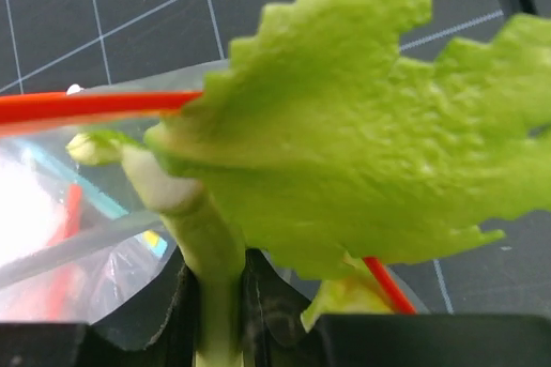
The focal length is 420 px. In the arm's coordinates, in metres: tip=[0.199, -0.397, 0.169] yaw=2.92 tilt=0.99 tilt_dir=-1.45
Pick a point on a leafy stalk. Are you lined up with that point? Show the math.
Leafy stalk: pixel (219, 280)
Spot straight below the gripper: (323, 229)
Gap right in the picture: about 0.016 m (as if seen from straight overhead; perspective puts the point's pixel left of the landing spot)
Gap up in the picture: about -0.006 m
Picture right, in the arm's axes = (cos(yaw), sin(yaw)) = (cos(2.92), sin(2.92)) = (-0.976, 0.220)
Picture up, in the arm's axes = (-sin(yaw), cos(yaw)) = (-0.220, -0.976)
Move = gap right * picture right + gap up * picture up = 0.016 * (-0.976, 0.220) + (-0.006) * (-0.220, -0.976) = (-0.014, 0.009) m
Target = tip + move = (0.199, -0.397) + (-0.014, 0.009) = (0.185, -0.388) m
Length of the move = sqrt((-0.014)^2 + 0.009^2) = 0.017 m
Lined up (within 0.02 m)? 0.017 < 0.02, so yes
